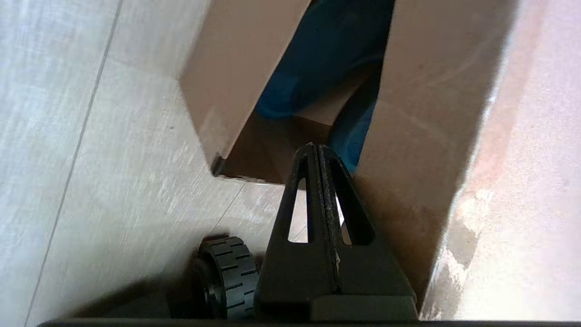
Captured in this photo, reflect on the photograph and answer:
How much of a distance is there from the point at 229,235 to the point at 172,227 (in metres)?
0.10

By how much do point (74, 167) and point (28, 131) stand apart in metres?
0.05

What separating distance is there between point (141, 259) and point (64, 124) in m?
0.24

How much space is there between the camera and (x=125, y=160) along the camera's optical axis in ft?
0.98

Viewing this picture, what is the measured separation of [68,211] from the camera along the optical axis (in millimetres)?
313

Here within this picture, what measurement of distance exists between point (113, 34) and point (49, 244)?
0.857 ft

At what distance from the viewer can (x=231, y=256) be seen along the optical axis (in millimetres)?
407

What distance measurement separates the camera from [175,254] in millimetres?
454

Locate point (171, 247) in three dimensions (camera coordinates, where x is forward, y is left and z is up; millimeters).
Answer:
(437, 177, -119)

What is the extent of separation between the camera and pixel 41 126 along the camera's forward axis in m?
0.24

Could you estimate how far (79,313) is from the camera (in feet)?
1.47

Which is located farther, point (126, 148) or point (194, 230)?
point (194, 230)

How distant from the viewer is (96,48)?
0.726ft

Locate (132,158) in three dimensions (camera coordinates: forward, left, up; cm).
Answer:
(30.1, 16.2, 0.9)

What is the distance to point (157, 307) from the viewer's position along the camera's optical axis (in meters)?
0.43

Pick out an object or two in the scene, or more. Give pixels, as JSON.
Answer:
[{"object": "shoes", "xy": [327, 50]}]

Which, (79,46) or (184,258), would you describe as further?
(184,258)

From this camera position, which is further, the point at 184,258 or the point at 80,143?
the point at 184,258
